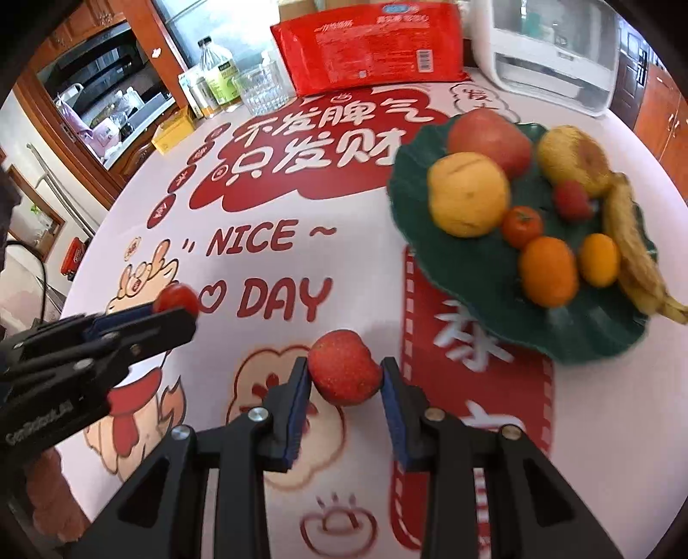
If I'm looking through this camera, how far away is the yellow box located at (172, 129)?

I'd estimate 0.397 meters.

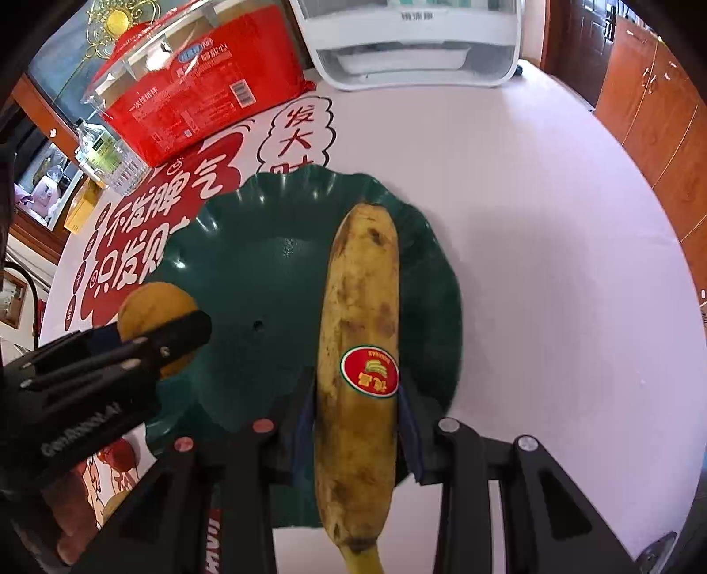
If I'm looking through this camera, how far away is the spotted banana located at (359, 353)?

I'd estimate 0.097 meters.

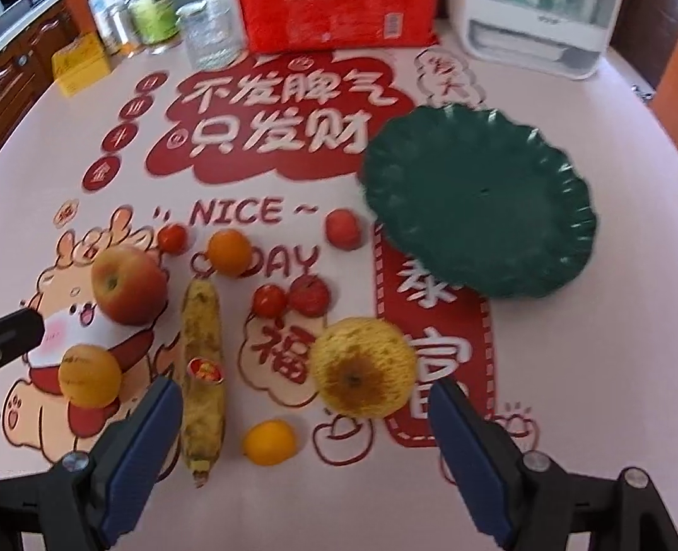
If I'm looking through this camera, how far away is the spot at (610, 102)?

I'd estimate 0.466 meters.

